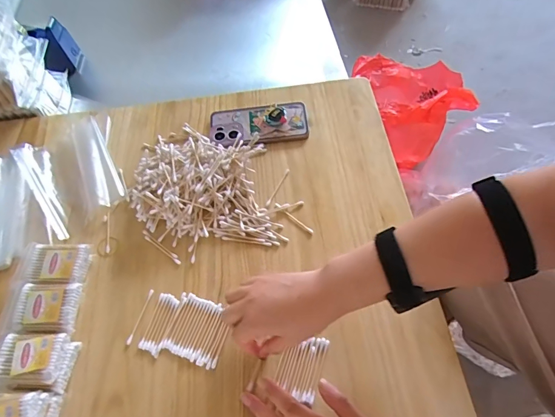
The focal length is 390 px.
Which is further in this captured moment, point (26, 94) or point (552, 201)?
point (26, 94)

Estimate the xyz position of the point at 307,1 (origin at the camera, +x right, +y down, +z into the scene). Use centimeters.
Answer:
(7.2, -49.8, 92.7)

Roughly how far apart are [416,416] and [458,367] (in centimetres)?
7.5

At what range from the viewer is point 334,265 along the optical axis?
39.1cm

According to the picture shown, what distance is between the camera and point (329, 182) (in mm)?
578

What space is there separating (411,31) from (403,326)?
4.504 feet

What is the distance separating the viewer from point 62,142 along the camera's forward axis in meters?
0.649

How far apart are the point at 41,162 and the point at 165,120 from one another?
0.207 metres

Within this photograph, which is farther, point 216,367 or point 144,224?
point 144,224

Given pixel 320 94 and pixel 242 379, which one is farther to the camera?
pixel 320 94

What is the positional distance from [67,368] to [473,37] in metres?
1.646

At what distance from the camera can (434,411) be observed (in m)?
0.422

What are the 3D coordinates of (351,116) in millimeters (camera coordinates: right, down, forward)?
(125, -154, 647)

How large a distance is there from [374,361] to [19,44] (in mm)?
768

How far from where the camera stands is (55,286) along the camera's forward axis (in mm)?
483

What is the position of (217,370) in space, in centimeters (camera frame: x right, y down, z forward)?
(-7.1, 19.0, 45.2)

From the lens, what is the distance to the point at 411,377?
44.0cm

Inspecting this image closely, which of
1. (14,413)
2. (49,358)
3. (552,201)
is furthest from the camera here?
(49,358)

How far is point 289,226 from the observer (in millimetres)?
542

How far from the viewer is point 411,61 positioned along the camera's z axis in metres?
1.421

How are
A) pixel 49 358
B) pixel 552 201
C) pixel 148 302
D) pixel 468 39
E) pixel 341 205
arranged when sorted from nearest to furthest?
pixel 552 201, pixel 49 358, pixel 148 302, pixel 341 205, pixel 468 39

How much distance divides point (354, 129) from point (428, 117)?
0.367m

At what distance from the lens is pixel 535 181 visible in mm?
298
